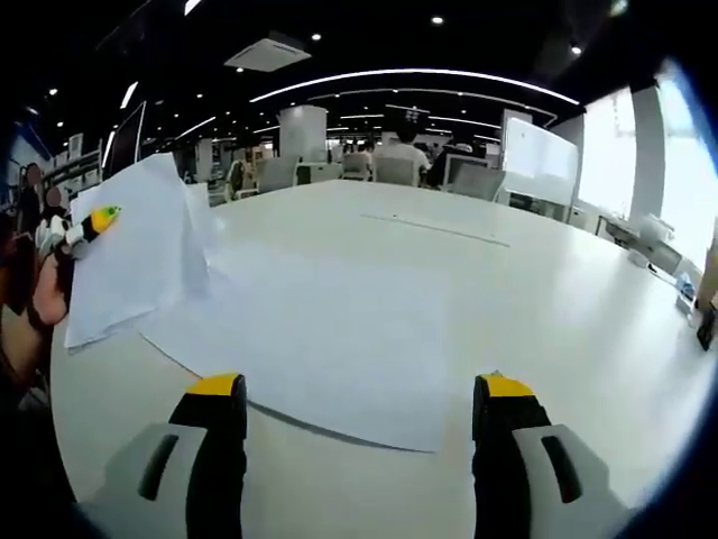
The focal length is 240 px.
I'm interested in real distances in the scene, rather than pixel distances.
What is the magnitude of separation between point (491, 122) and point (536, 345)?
21.984ft

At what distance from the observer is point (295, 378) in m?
0.13

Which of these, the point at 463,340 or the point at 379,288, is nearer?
the point at 463,340

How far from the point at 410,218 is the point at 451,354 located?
1.176 feet

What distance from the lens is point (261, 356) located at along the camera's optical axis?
14.5 centimetres

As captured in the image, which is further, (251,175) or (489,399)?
(251,175)

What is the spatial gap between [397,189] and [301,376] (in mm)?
825

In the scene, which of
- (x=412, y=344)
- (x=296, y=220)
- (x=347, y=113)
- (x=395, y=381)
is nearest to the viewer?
(x=395, y=381)

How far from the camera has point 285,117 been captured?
4727mm

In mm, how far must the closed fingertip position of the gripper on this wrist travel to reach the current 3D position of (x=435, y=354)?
50

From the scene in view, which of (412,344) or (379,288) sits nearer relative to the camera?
(412,344)

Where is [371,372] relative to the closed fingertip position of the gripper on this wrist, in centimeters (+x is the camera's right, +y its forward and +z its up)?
(-0.3, 1.3, -0.8)

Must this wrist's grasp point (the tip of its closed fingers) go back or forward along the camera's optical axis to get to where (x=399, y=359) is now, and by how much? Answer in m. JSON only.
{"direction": "forward", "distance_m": 0.023}

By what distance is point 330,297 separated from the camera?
0.21 metres

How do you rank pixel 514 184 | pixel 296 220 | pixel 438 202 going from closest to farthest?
pixel 296 220
pixel 438 202
pixel 514 184

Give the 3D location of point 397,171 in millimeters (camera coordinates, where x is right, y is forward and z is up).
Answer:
(366, 2091, 964)

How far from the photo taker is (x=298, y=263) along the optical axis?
0.27 meters

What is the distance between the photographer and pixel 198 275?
21.3cm

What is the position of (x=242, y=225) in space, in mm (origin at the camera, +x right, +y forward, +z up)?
(-226, 411, 91)

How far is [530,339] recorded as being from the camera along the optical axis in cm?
15.9

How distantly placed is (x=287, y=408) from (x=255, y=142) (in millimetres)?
5747

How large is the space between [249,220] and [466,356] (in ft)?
1.48

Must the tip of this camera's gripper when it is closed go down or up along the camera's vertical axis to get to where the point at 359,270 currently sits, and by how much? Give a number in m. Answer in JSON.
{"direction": "up", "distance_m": 0.058}

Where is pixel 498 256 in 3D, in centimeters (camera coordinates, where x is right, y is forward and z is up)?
(21.1, 31.4, 2.4)

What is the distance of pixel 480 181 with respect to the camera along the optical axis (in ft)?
3.31

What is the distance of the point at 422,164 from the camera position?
6.776 feet

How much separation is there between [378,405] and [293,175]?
8.031 feet
